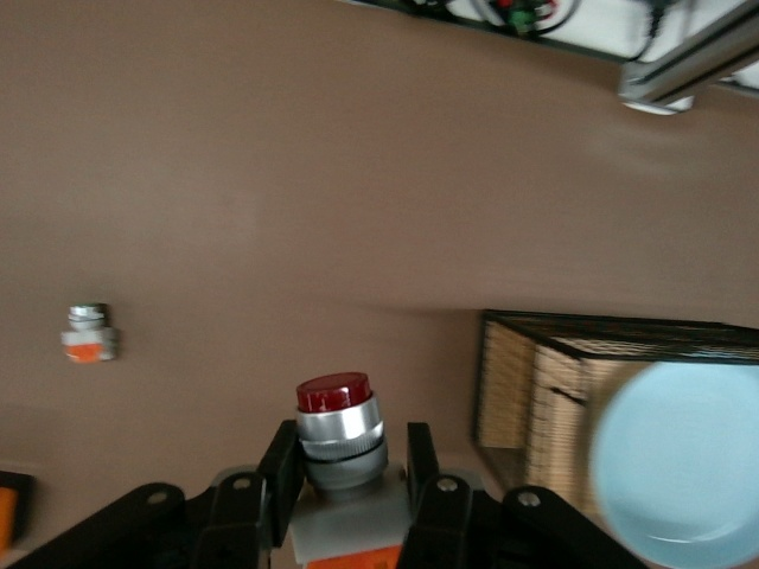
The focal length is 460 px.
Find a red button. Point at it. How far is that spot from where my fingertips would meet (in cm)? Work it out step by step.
Where the fingertips would meet: at (354, 463), depth ≈ 16.4 cm
Red button: at (336, 391), depth ≈ 14.1 cm
Ahead = object depth - fingertip depth = 14.1 - 16.4 = -2.3 cm
Right of the fingertips ≈ -0.4 cm
Down from the fingertips ≈ -3.1 cm
Straight-line distance = √(ahead² + right² + down²) = √((-2.3)² + (-0.4)² + (-3.1)²) = 3.9 cm
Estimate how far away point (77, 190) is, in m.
0.508
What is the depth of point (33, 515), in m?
0.532
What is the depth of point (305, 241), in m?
0.524
